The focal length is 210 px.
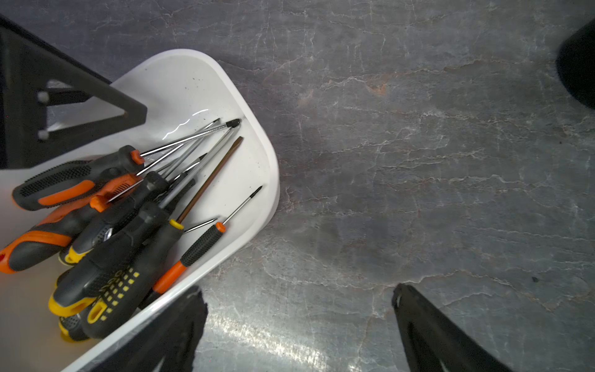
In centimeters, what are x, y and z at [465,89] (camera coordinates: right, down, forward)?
(16.7, -8.5, 20.7)

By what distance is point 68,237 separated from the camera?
0.561 feet

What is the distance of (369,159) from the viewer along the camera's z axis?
20.2 centimetres

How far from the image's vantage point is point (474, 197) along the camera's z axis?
18.6cm

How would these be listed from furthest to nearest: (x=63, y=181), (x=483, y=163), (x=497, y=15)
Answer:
(x=497, y=15), (x=483, y=163), (x=63, y=181)

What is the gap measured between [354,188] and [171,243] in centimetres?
17.1

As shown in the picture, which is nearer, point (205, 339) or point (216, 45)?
point (205, 339)

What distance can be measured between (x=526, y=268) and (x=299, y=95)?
9.72 inches

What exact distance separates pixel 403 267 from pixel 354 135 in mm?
121

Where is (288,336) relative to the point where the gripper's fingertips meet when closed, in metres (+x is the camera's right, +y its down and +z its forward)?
(-0.009, 0.074, 0.085)

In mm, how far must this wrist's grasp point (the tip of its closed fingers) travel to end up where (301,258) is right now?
97

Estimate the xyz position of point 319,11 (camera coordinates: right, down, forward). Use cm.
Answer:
(2.5, -18.3, 24.1)

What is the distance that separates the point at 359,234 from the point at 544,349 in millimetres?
158

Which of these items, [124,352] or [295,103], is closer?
[124,352]

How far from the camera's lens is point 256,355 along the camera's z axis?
0.180m

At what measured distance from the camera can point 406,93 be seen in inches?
8.33

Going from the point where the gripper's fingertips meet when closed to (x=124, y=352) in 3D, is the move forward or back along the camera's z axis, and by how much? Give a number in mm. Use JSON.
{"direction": "back", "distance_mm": 35}

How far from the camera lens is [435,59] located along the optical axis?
0.216m

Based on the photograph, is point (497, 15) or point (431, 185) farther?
point (497, 15)

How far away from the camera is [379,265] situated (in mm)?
183

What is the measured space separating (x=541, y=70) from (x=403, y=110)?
13.7 centimetres

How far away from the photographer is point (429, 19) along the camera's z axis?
8.87 inches

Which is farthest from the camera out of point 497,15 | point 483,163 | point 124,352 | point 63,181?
point 497,15

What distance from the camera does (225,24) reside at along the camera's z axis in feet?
0.825

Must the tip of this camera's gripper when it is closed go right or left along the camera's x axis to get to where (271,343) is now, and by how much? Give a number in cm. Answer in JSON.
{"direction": "left", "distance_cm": 2.3}

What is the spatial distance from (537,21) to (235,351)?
1.380 ft

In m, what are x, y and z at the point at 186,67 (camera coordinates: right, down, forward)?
(-0.096, -0.092, 0.180)
